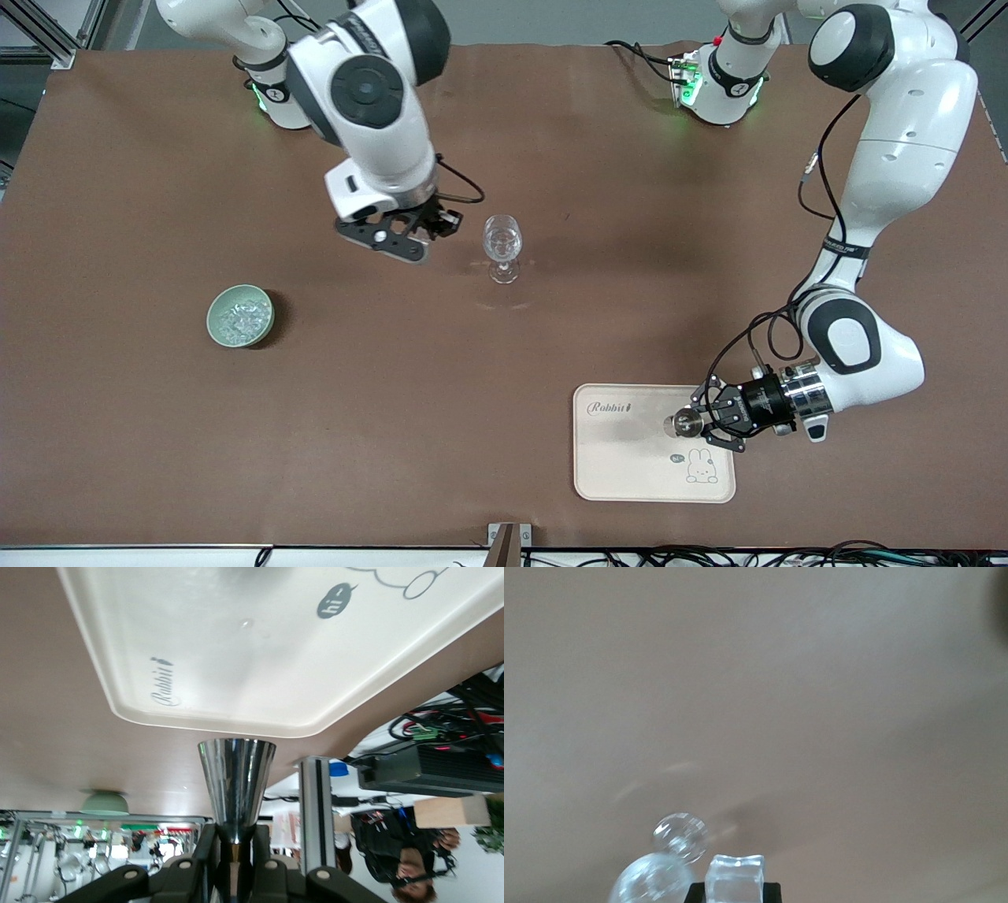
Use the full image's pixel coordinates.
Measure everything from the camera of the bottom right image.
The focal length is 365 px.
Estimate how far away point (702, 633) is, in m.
0.429
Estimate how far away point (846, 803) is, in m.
0.479
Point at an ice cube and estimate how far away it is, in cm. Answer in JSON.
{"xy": [735, 885], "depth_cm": 15.1}
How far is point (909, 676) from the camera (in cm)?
45.0
